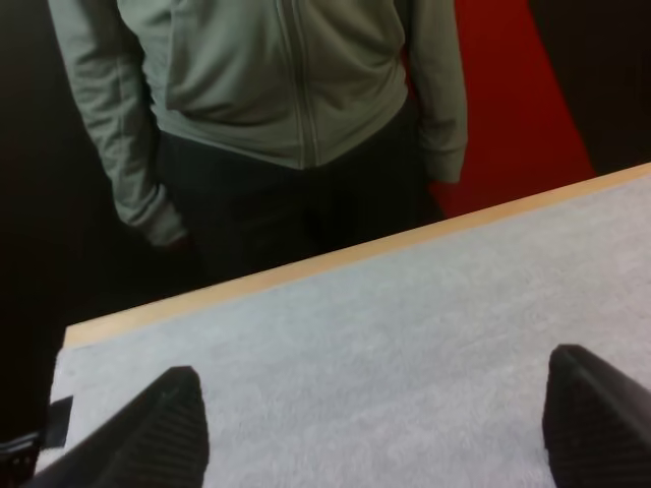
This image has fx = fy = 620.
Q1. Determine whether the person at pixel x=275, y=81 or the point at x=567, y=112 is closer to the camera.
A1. person at pixel x=275, y=81

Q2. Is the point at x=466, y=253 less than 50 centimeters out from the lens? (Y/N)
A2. N

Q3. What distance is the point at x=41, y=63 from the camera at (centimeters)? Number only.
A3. 87.3

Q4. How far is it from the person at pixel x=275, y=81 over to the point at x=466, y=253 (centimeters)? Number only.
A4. 30.1

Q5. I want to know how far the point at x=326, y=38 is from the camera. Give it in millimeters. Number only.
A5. 707

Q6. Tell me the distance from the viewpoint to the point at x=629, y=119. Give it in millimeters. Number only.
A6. 1096

